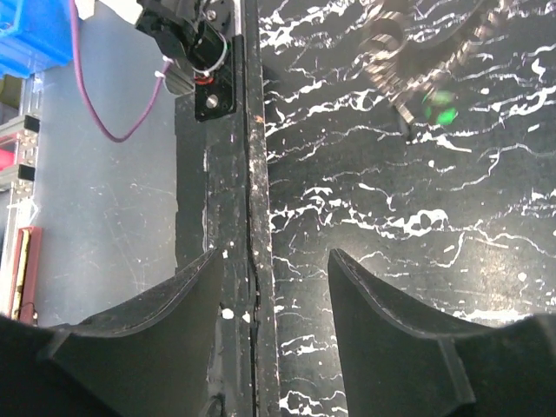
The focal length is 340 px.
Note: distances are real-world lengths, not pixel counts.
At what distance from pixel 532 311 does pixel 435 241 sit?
0.100 meters

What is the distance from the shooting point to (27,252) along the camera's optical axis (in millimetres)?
605

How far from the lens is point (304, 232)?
1.350 feet

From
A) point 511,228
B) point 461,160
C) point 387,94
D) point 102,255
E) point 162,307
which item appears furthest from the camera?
point 102,255

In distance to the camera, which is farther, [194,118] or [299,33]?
[194,118]

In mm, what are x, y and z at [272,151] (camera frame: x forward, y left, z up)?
(451, 8, 80)

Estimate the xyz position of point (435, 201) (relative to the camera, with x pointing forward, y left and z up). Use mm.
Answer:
(353, -164, 10)

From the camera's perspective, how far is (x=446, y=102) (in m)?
0.364

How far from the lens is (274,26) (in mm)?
483

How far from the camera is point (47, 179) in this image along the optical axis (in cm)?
67.1

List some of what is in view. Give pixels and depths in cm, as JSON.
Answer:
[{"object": "green cap", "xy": [442, 106], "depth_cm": 36.5}]

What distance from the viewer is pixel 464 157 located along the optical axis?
0.348 meters

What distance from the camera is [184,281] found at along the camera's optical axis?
10.3 centimetres

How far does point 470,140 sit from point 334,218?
0.163 metres

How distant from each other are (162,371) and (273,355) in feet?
1.184

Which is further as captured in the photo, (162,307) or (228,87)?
(228,87)

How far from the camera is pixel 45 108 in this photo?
718 mm

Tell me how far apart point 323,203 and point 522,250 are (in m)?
0.202
